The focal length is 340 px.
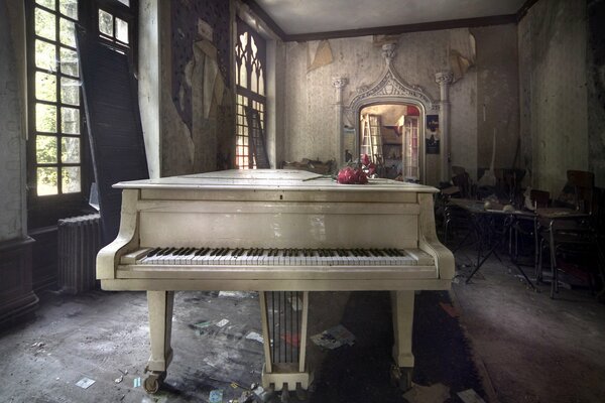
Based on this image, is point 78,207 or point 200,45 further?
point 200,45

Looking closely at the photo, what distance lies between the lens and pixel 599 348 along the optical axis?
2615 mm

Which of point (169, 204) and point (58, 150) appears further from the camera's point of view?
point (58, 150)

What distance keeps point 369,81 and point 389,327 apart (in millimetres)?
6652

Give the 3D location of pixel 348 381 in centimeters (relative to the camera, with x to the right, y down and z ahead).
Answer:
(29, 115, 216)

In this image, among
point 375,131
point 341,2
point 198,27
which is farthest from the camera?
point 375,131

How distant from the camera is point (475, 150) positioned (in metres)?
7.73

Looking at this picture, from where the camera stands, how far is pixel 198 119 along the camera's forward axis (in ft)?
16.4

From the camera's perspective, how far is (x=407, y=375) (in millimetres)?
2057

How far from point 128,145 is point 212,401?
3.16 metres

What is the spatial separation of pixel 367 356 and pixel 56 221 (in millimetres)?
3404

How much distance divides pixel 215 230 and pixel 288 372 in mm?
928

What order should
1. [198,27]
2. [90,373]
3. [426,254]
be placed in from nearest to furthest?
[426,254]
[90,373]
[198,27]

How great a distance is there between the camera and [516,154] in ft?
24.3

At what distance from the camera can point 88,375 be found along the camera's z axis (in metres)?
2.20

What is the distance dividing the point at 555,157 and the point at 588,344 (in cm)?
420

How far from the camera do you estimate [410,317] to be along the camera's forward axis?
205 cm

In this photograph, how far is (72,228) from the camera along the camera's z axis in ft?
11.1

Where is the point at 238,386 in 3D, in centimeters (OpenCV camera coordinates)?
(-40, 116, 211)

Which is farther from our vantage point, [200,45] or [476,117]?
[476,117]

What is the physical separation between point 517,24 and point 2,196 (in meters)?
9.33

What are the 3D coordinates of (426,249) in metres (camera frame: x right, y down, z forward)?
(0.68, 0.27, 1.87)

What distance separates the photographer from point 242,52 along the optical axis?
274 inches
